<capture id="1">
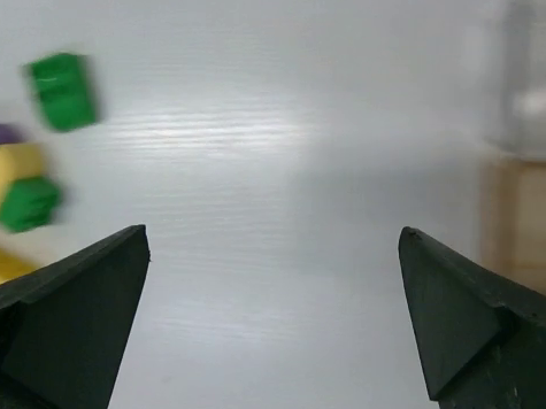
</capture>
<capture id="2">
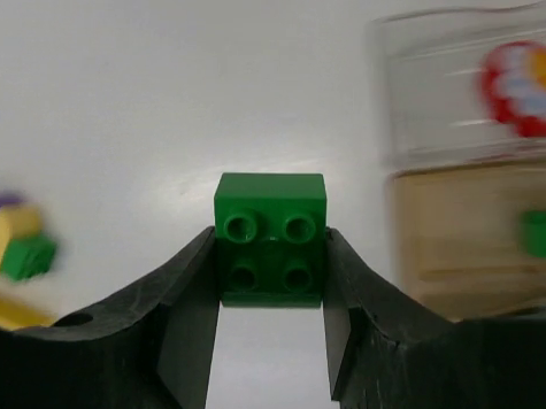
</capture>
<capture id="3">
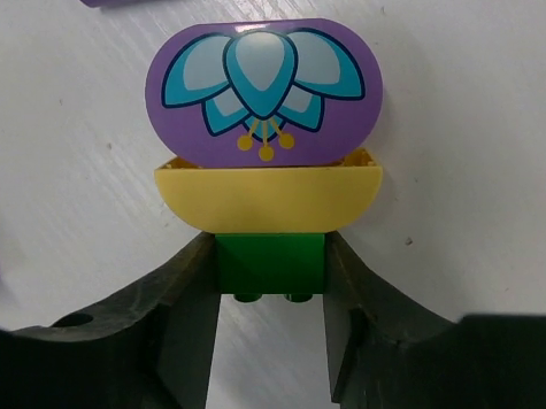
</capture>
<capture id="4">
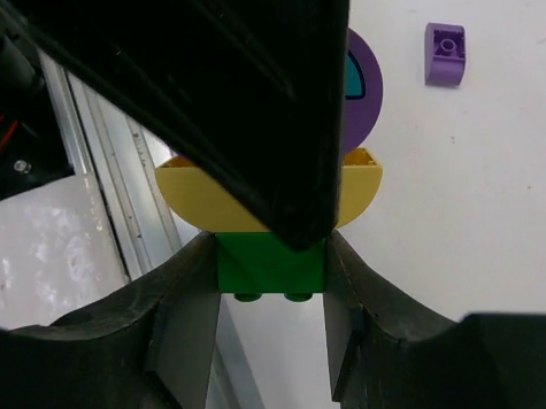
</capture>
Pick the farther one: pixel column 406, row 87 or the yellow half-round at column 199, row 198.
Pixel column 406, row 87

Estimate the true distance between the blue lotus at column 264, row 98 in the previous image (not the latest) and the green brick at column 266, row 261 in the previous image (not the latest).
4.9 cm

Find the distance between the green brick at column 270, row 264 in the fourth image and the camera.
13.3 cm

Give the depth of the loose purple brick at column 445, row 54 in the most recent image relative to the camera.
40.4 cm

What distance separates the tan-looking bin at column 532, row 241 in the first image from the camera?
26.8 cm

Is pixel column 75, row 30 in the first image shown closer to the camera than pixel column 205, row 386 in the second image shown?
Nope

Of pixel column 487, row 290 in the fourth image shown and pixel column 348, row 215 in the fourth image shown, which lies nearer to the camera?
Pixel column 348, row 215 in the fourth image shown

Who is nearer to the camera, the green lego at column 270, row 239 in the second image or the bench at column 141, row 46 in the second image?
The green lego

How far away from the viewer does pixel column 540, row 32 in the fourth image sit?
43.0 cm

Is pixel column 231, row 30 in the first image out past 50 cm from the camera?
Nope

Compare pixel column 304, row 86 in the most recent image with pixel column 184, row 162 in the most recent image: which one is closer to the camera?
Pixel column 304, row 86 in the most recent image

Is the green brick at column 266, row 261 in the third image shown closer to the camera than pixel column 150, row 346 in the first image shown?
Yep

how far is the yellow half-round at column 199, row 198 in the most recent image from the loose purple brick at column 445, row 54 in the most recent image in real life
35.7 cm

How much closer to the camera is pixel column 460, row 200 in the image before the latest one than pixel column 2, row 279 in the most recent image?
21.2 cm

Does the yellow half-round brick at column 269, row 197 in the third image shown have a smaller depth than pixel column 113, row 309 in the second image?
Nope

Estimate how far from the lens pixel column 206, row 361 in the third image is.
11.9 cm

